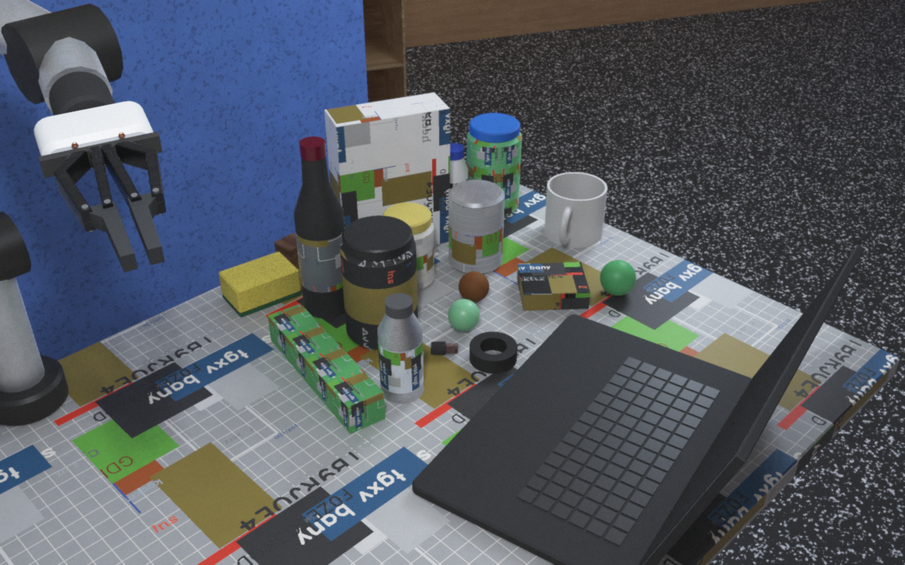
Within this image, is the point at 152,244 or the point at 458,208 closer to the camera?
the point at 152,244

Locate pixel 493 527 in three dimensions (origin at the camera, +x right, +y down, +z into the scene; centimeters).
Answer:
(3.9, 23.3, 89.9)

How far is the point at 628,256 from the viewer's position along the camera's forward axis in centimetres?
131.4

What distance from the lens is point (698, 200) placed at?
3.094m

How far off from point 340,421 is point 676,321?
445 millimetres

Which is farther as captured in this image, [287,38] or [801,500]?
[801,500]

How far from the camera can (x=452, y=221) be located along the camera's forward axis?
1.246 meters

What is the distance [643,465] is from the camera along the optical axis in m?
0.964

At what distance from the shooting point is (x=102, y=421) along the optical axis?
1.036m

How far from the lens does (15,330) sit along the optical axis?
3.246ft

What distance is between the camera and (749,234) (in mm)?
2917

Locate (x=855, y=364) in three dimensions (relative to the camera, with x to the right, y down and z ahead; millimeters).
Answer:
(477, 98, 1118)

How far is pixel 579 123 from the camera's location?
11.773 feet

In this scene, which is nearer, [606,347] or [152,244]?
[152,244]

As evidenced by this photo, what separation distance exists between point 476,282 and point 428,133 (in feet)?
0.685

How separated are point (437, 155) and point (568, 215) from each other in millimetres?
195

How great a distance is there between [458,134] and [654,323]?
2.409 metres
